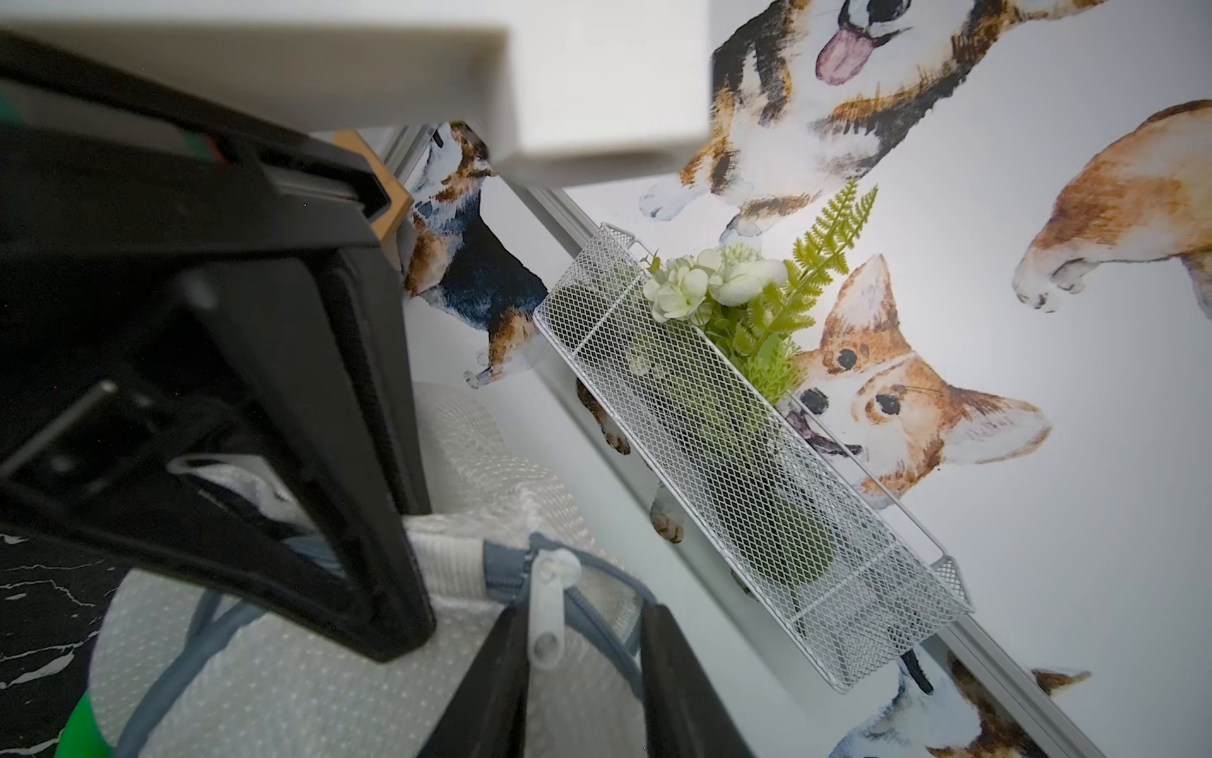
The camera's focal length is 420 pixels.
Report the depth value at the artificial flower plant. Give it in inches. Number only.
12.1
